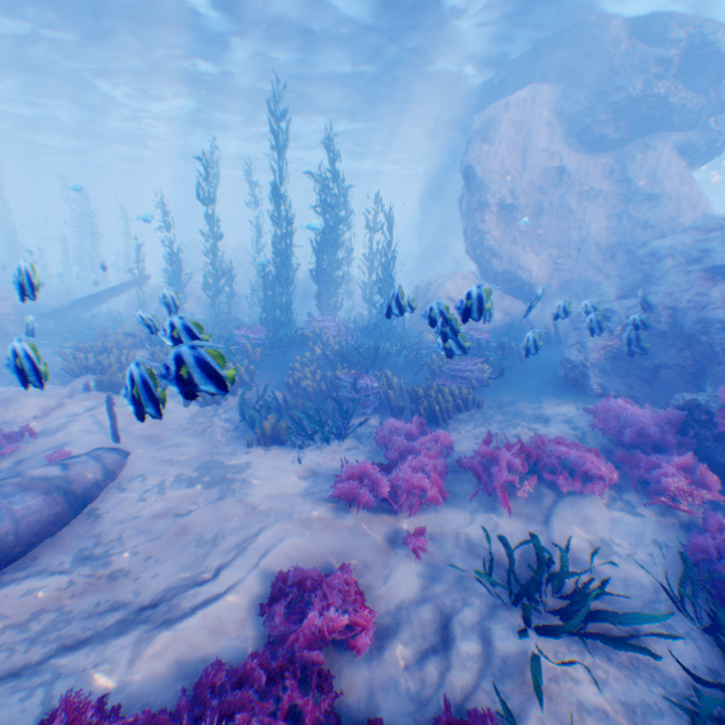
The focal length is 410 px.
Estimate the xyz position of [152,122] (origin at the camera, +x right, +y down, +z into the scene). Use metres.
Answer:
(-14.93, -17.23, 29.44)

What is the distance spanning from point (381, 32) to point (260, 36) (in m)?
5.13

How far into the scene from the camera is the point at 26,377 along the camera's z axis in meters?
4.27

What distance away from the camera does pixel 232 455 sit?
320 inches

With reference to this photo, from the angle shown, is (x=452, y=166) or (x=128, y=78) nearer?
(x=128, y=78)

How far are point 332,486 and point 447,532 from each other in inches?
74.7

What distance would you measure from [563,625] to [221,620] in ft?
11.4

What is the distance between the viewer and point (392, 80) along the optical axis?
2044cm

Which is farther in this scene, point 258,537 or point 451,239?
point 451,239

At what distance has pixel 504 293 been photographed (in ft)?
48.5

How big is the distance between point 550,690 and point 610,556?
2103mm

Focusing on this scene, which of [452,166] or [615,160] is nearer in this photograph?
[615,160]

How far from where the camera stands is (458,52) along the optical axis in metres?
17.3

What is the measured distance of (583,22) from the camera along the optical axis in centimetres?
1445

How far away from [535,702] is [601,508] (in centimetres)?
310

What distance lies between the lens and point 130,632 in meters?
4.22

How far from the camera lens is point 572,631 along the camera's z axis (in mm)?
4058

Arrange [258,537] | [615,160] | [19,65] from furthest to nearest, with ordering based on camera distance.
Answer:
[19,65]
[615,160]
[258,537]

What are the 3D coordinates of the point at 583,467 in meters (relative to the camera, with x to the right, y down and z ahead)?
(3.42, 1.62, 6.15)

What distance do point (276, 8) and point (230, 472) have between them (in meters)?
17.0

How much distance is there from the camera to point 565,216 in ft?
48.3

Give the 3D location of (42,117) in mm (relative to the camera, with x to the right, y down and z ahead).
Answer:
(-22735, -17523, 29662)

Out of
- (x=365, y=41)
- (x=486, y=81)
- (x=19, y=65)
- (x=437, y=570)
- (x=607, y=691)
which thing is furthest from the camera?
(x=19, y=65)
